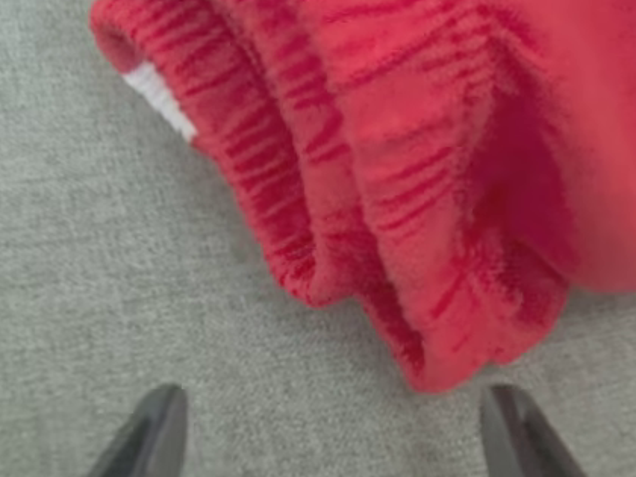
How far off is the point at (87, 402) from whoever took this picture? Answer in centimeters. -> Approximately 10.8 cm.
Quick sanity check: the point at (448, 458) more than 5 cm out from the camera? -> yes
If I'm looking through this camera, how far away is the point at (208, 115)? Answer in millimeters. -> Roughly 113 mm.
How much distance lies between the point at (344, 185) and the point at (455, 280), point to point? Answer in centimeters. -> It comes to 2.0 cm.
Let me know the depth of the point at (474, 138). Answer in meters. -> 0.088 m.
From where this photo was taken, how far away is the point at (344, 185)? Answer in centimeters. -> About 9.3 cm.
